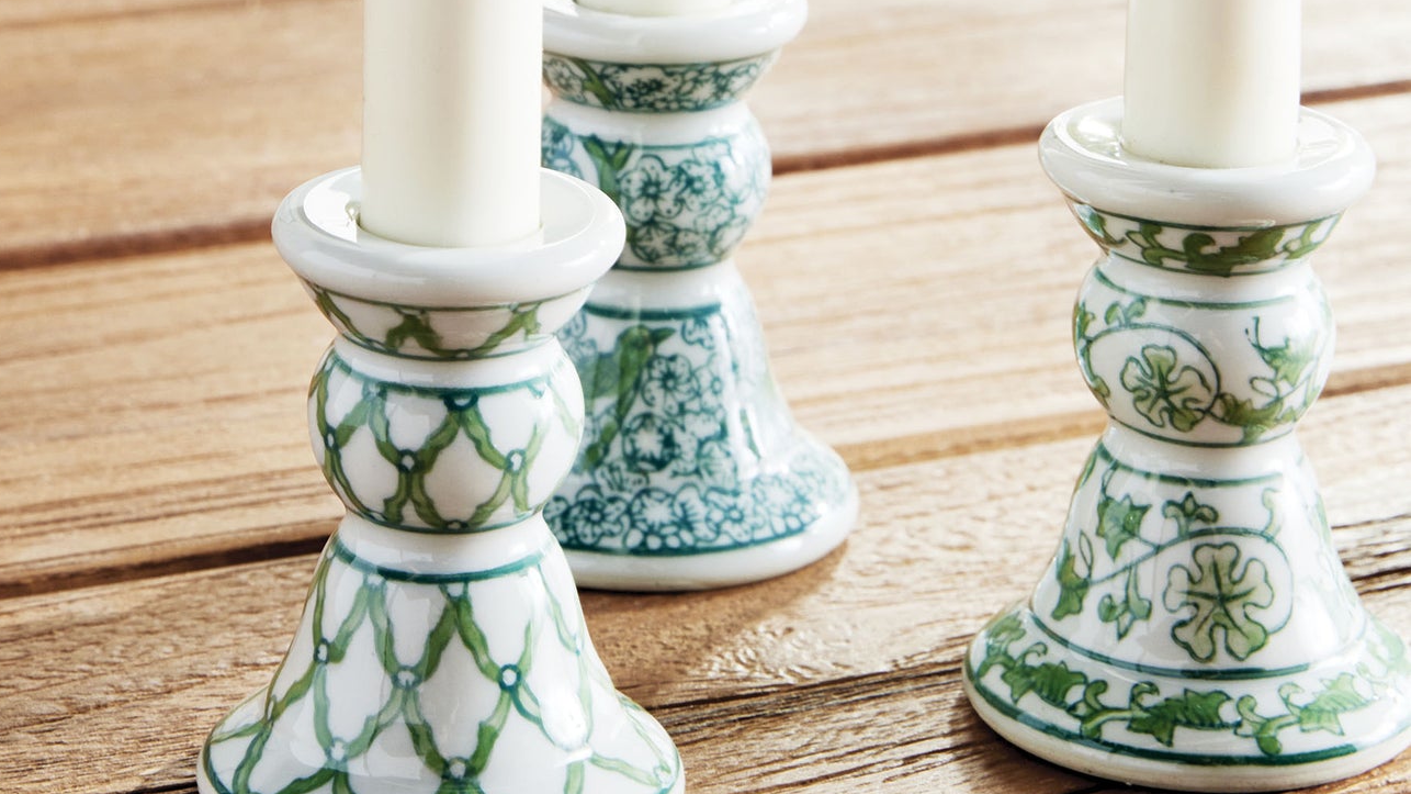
Find the depth of the candle holder rim near (446, 271).
a) 49.5 centimeters
b) 25.4 centimeters
Answer:
a
how far away is the candle holder rim near (446, 271) from the ceramic candlestick holder near (441, 582)
a) 10.9 centimeters
b) 5.0 centimeters
Answer:
b
What distance is the ceramic candlestick holder near (441, 582) from the camera at?
a) 13.4 centimeters
b) 52.1 centimeters
c) 26.5 centimeters
Answer:
b
how far away is the point at (552, 196) from the camera in this shot
a) 26.9 centimeters
b) 52.5 centimeters
Answer:
b
What depth does the camera see the point at (837, 354) at?
a) 143.9 centimeters
b) 70.4 centimeters
c) 16.8 centimeters
d) 34.4 centimeters
Answer:
b
the depth at the point at (950, 589)?
a) 43.1 centimeters
b) 85.7 centimeters
c) 60.8 centimeters
d) 120.8 centimeters
Answer:
c
Checking: how far is the point at (205, 606) from the point at (837, 354)?
a) 32.6 centimeters
b) 15.4 centimeters
c) 146.8 centimeters
d) 69.2 centimeters
Answer:
b
distance from camera to the point at (205, 606)?
a) 60.0 centimeters
b) 27.0 centimeters
c) 40.3 centimeters
d) 18.1 centimeters
Answer:
a
